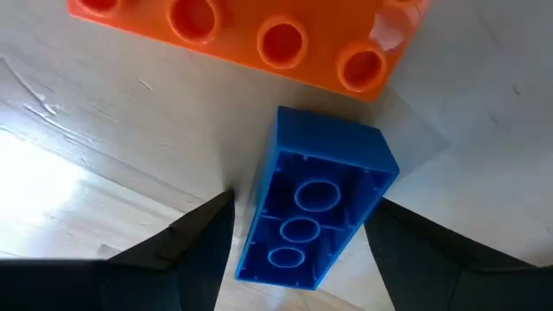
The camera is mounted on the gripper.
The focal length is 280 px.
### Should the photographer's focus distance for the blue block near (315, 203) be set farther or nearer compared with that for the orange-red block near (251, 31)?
farther

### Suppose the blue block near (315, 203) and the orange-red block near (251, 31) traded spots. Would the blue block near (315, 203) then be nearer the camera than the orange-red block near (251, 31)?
yes

